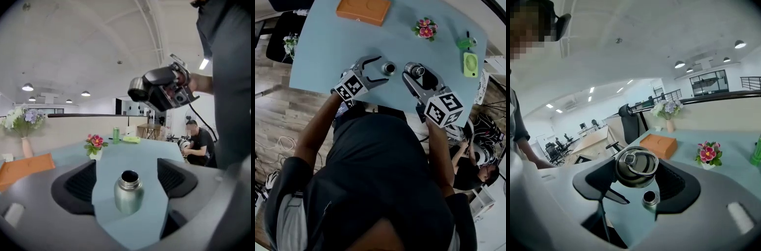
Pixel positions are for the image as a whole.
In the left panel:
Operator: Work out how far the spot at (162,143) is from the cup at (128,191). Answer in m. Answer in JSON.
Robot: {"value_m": 0.649}
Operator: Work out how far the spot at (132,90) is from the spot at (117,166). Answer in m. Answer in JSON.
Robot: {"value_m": 0.343}
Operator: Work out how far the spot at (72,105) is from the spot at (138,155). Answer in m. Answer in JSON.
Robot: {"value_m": 6.726}
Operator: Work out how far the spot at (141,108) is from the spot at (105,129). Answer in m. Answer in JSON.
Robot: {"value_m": 4.592}
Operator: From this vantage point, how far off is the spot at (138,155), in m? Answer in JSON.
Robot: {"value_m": 0.450}
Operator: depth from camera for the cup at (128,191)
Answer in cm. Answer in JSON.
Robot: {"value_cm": 11.7}
